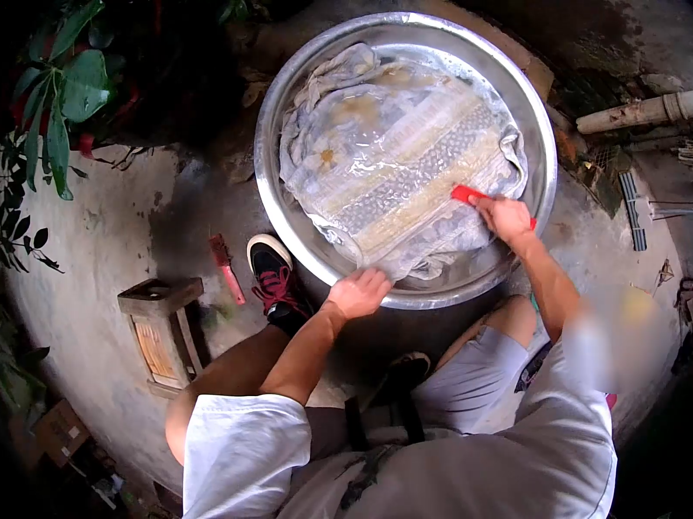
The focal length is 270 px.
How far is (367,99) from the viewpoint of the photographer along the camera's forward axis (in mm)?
530

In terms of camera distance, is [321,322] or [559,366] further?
[321,322]

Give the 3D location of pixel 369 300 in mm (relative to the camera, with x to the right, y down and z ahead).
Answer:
(41, 76, 480)

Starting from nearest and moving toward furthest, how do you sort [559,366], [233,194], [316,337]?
[559,366] → [316,337] → [233,194]

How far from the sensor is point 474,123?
49.9cm

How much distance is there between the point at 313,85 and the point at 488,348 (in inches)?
26.58

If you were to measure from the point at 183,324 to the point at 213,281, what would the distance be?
16.1cm

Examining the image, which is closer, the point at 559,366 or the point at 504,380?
the point at 559,366

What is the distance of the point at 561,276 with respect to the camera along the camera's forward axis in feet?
1.032

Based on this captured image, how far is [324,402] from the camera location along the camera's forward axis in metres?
0.803

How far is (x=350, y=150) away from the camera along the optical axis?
54.0cm

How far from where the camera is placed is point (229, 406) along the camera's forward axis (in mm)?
268

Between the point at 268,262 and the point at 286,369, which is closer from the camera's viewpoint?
the point at 286,369

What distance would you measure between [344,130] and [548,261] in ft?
1.565

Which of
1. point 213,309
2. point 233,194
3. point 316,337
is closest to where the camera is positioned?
point 316,337

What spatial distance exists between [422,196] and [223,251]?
0.547 m

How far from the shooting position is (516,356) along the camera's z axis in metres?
0.479

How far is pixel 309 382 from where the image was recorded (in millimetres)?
329

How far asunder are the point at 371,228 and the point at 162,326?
23.68 inches

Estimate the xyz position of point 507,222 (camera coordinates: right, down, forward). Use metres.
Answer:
(0.303, -0.069, 0.433)

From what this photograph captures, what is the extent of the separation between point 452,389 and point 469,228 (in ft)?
1.180

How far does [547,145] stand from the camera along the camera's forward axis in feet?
1.440

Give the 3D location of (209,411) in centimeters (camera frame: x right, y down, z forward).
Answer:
(-17.0, 18.4, 25.2)
